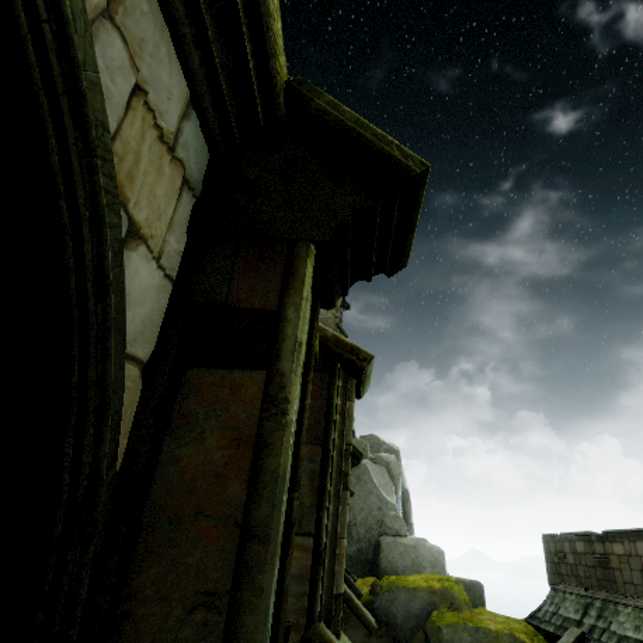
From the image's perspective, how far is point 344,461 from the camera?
415 cm

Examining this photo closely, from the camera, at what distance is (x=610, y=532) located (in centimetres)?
1588

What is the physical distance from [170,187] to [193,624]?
45.1 inches

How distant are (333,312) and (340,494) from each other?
105ft

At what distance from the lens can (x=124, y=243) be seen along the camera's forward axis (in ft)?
3.93

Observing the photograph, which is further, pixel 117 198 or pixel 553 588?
pixel 553 588

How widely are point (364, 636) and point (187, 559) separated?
897cm

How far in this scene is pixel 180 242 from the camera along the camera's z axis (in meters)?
1.52

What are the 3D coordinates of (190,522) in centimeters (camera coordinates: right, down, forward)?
(-32, 49, 120)

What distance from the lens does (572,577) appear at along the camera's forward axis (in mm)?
18583

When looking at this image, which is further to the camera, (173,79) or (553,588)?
(553,588)

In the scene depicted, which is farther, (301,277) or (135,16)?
(301,277)

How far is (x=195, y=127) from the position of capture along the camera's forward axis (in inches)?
61.2

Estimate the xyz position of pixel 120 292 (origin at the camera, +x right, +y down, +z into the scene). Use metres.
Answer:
(-0.47, -0.08, 1.11)

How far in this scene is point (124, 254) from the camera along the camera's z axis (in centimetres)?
119

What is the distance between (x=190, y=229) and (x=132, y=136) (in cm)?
43

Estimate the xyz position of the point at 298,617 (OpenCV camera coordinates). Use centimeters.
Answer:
(-15, 216, 357)

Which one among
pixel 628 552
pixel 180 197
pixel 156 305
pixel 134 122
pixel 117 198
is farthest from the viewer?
pixel 628 552

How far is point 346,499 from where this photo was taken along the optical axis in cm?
403

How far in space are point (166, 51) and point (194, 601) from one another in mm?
1439

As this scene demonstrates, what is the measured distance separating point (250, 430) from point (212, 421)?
0.36 ft

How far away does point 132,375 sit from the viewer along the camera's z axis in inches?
50.6

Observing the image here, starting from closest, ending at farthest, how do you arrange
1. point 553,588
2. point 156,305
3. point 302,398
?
point 156,305 → point 302,398 → point 553,588
